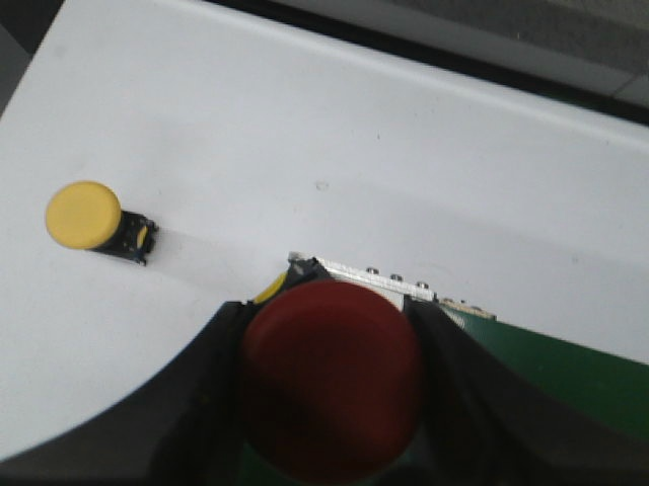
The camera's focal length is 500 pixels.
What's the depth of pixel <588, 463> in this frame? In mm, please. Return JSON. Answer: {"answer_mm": 60}
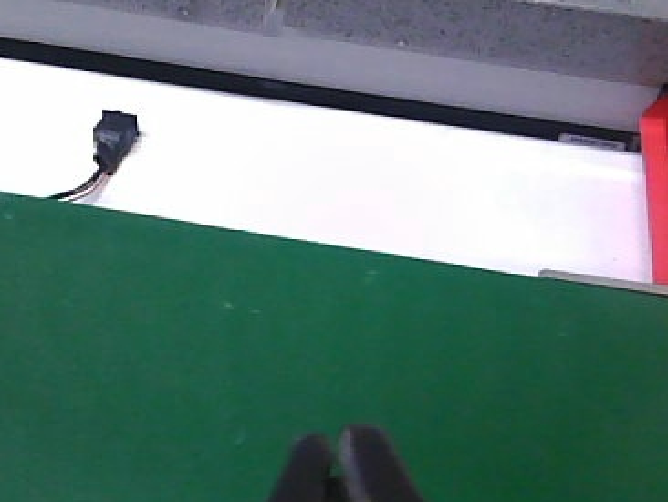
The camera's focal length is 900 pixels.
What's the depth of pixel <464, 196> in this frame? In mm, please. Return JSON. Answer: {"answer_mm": 502}
